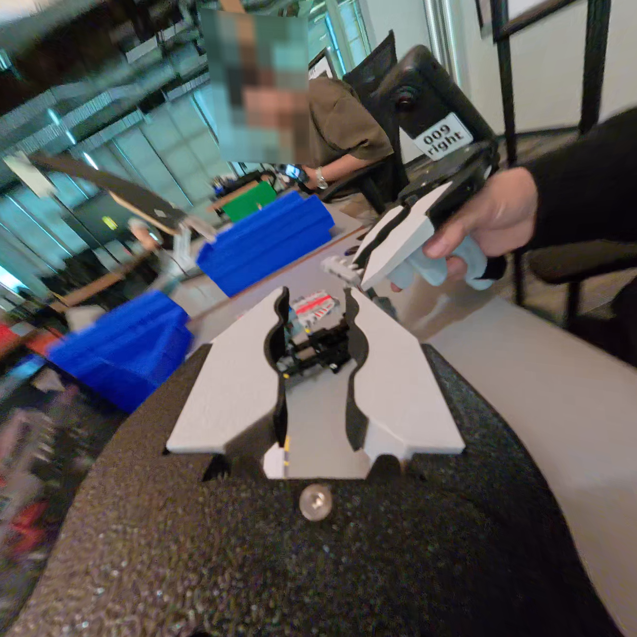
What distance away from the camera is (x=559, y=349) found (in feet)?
0.656

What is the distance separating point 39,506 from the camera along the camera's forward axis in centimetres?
21.7

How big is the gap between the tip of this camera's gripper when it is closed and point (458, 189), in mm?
124

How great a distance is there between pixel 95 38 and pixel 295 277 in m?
5.713

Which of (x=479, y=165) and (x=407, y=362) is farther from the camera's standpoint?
(x=479, y=165)

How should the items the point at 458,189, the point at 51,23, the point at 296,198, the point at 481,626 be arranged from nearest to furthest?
the point at 481,626 < the point at 458,189 < the point at 296,198 < the point at 51,23

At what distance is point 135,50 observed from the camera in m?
3.831

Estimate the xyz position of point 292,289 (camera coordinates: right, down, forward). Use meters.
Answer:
(-0.047, -0.053, 0.485)

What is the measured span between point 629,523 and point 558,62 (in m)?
3.249

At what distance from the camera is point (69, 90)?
3.921 metres

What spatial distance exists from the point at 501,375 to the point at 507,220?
12.2 cm

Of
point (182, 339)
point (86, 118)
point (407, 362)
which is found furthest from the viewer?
point (86, 118)

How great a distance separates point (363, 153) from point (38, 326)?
4487mm

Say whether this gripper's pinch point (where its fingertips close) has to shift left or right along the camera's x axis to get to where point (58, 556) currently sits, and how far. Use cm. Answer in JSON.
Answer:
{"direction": "left", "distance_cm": 4.5}

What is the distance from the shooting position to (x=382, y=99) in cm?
21.8

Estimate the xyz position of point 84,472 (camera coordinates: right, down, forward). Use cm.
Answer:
(-22.8, 15.0, 26.0)

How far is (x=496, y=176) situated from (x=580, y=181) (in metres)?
0.056

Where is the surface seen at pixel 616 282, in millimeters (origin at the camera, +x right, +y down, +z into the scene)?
(1109, -133, 995)

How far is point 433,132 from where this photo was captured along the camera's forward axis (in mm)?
228

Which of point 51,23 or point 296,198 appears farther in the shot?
point 51,23

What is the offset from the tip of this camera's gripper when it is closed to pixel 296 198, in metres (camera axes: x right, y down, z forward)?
(-0.060, -0.309, 0.565)

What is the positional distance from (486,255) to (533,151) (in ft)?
9.554

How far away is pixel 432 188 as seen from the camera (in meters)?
0.219

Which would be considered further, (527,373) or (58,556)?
(527,373)

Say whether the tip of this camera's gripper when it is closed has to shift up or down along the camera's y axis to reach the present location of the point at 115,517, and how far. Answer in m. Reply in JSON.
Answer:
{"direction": "down", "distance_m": 0.052}

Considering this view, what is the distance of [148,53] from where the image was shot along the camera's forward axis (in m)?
3.922

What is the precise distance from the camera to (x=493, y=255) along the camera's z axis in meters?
0.251
